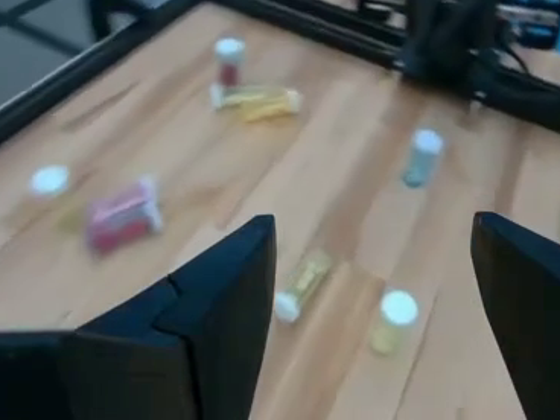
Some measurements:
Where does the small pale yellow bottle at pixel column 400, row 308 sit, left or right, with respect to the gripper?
Right

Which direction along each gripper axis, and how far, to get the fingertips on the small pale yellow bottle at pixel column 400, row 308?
41mm right / 174mm down / 201mm forward

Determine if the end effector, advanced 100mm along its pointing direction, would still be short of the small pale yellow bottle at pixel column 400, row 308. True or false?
True

